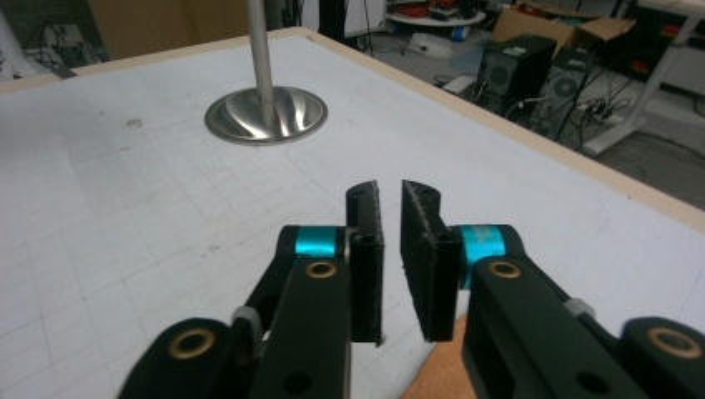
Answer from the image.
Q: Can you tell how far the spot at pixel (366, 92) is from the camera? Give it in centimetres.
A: That's 50.5 cm.
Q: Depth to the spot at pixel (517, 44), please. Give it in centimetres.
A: I'd estimate 159.8 cm.
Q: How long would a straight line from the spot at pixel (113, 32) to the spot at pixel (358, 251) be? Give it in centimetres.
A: 199.3 cm or so.
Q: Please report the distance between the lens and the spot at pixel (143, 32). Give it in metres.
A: Looks like 1.652 m.
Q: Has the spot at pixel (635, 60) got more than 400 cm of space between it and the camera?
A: No.
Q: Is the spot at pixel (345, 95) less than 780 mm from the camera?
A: Yes.
